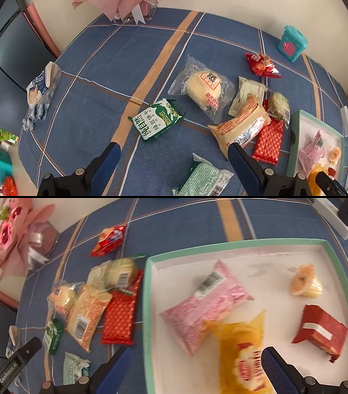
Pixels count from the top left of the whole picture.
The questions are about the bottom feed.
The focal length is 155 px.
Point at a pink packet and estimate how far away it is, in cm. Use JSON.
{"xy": [205, 304], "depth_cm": 15.9}
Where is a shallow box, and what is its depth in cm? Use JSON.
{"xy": [149, 315], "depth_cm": 18.6}
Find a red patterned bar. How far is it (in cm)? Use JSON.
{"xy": [121, 314], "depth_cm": 20.6}
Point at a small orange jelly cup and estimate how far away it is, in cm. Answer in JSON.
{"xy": [305, 284], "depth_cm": 15.5}
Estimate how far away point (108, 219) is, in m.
0.318
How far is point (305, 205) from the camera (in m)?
0.239
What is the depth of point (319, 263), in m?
0.192
